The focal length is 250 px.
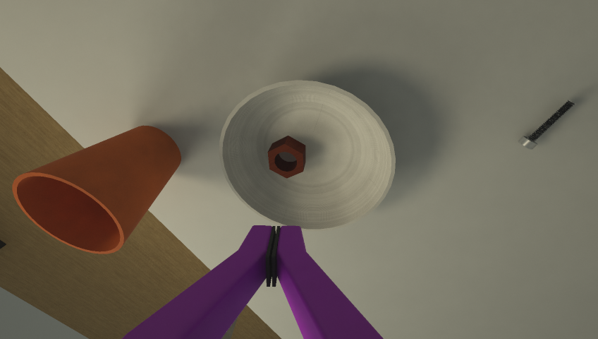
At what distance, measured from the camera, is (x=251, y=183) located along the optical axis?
25.0 centimetres

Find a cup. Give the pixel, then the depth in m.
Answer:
(106, 179), 0.185 m

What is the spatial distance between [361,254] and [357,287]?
2.81 inches

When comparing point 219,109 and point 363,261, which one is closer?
point 219,109

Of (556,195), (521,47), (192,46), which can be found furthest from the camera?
(556,195)

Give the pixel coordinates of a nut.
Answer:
(283, 164)

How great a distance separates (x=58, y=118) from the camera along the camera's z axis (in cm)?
27.0

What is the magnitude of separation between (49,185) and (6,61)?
14.4 cm

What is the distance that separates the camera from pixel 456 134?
0.214 metres

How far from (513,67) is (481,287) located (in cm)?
26.7

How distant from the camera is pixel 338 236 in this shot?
303mm

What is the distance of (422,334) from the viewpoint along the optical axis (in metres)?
0.396

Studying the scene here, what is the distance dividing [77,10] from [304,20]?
0.611ft

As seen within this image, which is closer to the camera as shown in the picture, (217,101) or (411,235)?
(217,101)

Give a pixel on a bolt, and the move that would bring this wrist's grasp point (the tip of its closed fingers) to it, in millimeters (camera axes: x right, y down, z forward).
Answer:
[544,126], offset (197, -63, 83)

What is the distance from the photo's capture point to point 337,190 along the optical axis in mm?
252

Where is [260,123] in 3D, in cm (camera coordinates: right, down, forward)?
(-3.4, -4.0, 22.5)

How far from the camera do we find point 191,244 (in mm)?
358

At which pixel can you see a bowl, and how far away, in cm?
(332, 155), 23.9 cm

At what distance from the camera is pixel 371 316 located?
38.9cm

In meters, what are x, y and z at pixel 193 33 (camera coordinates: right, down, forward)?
(-0.084, -0.108, 0.202)
